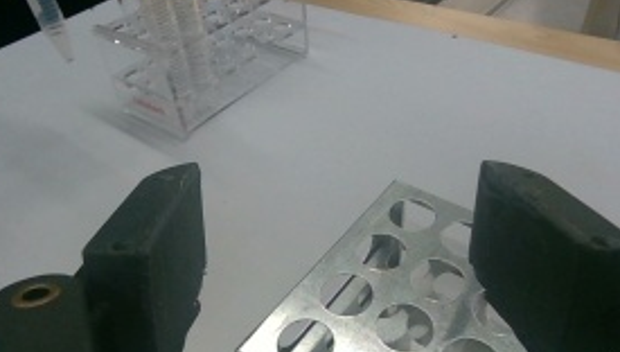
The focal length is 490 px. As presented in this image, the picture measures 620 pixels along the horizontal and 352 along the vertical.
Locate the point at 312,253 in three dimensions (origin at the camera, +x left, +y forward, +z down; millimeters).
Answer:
(-1, 281, 45)

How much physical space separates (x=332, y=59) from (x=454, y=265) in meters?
0.31

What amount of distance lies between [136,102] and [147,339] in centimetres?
34.5

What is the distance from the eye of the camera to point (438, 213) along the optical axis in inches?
7.74

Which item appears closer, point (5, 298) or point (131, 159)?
point (5, 298)

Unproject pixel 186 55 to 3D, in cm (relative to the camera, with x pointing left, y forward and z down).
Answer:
(8.8, 35.0, -8.5)

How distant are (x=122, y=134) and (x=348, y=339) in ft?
0.96

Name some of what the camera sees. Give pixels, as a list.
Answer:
- clear rack (262,19)

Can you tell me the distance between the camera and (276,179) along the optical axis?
332 mm

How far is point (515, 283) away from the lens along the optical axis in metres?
0.09

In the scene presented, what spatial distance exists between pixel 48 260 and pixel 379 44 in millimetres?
336

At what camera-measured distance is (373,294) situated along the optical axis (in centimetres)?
16.9

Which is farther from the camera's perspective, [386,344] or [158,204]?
[386,344]

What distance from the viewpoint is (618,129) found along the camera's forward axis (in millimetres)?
348

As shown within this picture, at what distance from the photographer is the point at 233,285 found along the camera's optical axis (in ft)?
0.88

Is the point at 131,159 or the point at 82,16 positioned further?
the point at 82,16

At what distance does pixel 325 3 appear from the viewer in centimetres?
59.9

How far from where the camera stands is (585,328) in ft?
0.24
